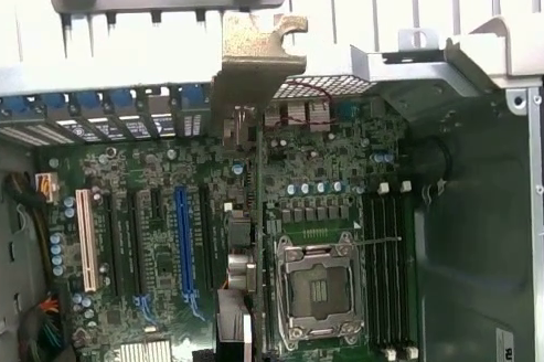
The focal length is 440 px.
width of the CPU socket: 0.075 meters
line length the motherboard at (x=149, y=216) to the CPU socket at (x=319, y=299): 0.166 meters
